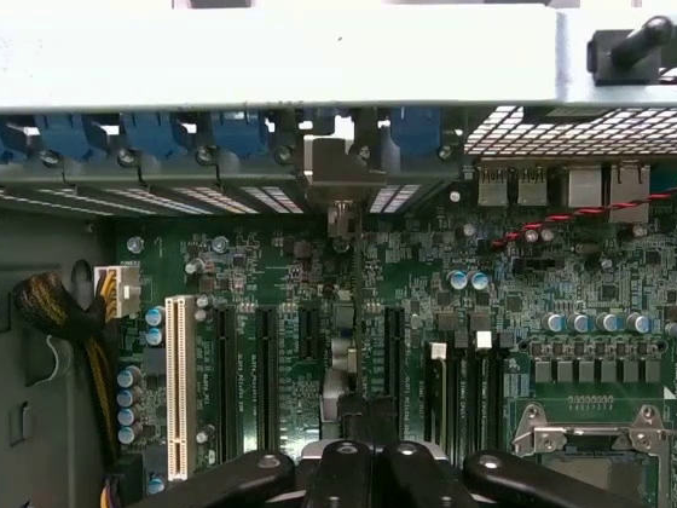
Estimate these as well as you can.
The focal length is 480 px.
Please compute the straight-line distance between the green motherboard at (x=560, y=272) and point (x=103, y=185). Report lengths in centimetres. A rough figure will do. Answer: 20
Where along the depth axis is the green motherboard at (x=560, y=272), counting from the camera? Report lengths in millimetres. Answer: 228
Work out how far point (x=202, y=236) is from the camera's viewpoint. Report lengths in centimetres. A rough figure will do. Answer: 23
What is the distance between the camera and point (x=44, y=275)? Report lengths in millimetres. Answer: 172
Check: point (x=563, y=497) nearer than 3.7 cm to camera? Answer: No
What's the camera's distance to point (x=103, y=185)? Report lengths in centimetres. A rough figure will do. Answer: 13
